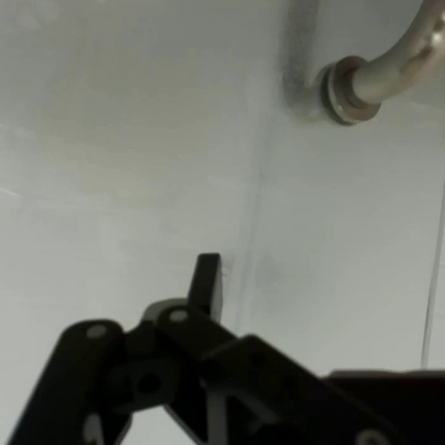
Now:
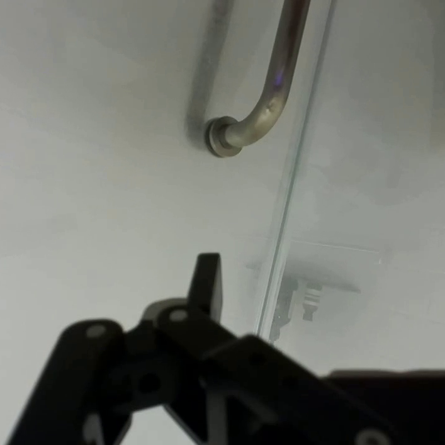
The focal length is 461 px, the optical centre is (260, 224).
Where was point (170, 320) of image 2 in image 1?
on the gripper
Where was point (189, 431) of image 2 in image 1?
on the gripper
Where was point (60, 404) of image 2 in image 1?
on the gripper
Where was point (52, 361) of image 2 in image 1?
on the gripper
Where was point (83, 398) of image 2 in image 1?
on the gripper
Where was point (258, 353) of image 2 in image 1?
on the gripper
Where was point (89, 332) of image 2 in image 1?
on the gripper
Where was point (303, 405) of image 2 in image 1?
on the gripper
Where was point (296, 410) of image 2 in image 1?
on the gripper
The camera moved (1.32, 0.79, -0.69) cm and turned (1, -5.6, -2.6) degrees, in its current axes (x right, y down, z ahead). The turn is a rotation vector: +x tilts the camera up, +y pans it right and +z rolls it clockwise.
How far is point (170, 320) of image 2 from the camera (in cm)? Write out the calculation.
Same point in image 1: it moves with the camera, so can't triangulate
Depth ~ 11.2 cm
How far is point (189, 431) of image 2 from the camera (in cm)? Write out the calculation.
Same point in image 1: it moves with the camera, so can't triangulate
Depth ~ 10.8 cm
